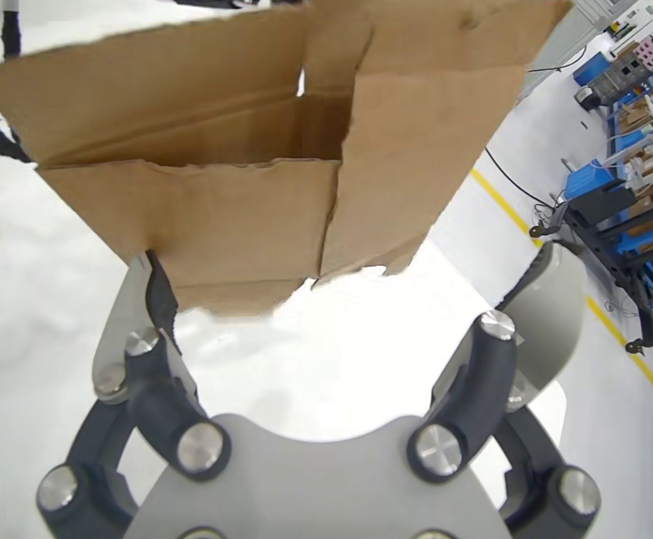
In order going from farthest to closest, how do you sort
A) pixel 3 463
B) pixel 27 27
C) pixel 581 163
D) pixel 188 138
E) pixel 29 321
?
pixel 581 163, pixel 27 27, pixel 29 321, pixel 3 463, pixel 188 138

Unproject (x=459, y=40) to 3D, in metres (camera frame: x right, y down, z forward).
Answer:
(0.037, -0.064, 0.081)

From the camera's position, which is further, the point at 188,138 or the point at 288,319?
the point at 288,319

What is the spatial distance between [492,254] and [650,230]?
157.0 centimetres

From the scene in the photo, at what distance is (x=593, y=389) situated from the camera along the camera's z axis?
63.94 inches

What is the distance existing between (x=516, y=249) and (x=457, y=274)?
1.534 m

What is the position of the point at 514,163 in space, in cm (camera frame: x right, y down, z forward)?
(135.6, -75.8, 220.6)

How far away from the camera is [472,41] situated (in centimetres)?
8.2

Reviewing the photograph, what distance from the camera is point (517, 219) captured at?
1912mm

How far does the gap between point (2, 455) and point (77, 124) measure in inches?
11.82

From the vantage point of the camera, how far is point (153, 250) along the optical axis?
0.400 feet

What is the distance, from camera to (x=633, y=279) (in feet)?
6.440

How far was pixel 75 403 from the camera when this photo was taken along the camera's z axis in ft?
0.873

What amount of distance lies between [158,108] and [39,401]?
0.296 metres

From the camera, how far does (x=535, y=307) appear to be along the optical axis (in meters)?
0.083

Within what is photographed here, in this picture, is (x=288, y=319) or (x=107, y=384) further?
(x=288, y=319)

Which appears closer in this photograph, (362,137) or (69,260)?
(362,137)

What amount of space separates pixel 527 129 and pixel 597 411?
2229 millimetres

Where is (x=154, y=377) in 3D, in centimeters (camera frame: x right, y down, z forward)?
(-3.9, 2.5, 7.4)

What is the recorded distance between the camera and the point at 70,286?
0.287 metres

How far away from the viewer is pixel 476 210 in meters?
1.737

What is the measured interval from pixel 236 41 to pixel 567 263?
10.7cm

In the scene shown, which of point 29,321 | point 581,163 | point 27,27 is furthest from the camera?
point 581,163
